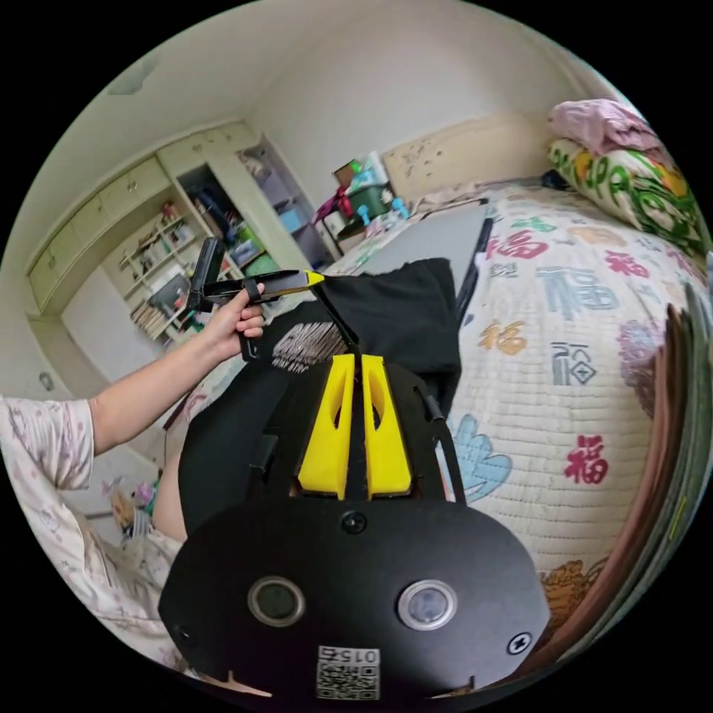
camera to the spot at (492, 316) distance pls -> About 37.2 cm.
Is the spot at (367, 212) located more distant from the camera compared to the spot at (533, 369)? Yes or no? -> Yes.
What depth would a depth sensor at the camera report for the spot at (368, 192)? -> About 204.6 cm.
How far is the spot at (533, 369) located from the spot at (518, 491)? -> About 18.6 cm.
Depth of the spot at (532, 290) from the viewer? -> About 35.4 cm.
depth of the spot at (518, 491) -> About 17.1 cm.
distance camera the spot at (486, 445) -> About 23.1 cm.
